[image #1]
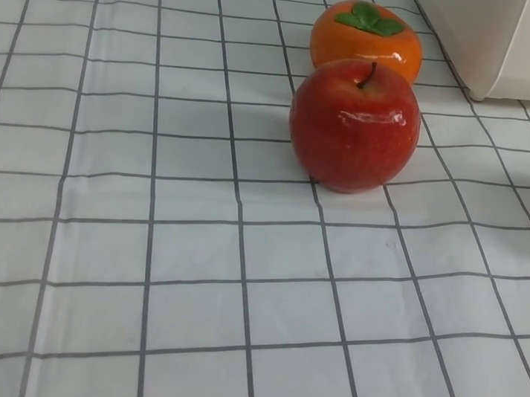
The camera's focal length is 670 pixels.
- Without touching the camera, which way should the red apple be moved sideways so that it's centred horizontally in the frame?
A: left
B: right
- A
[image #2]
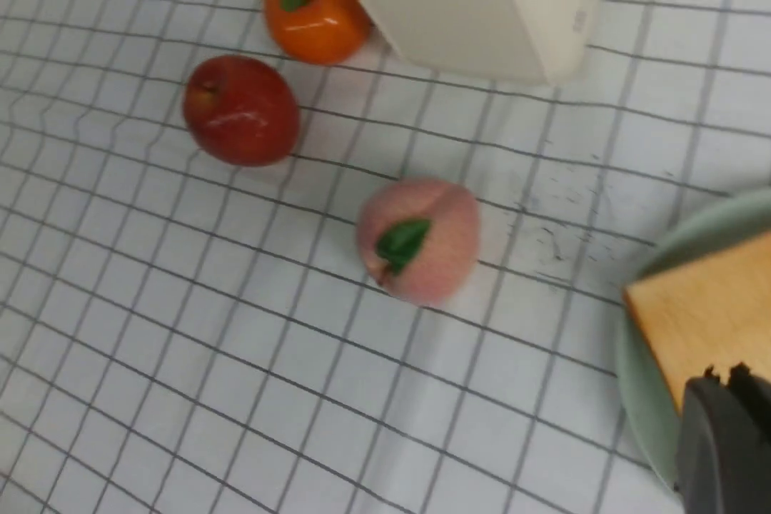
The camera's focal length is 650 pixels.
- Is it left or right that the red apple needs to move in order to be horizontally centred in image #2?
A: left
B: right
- B
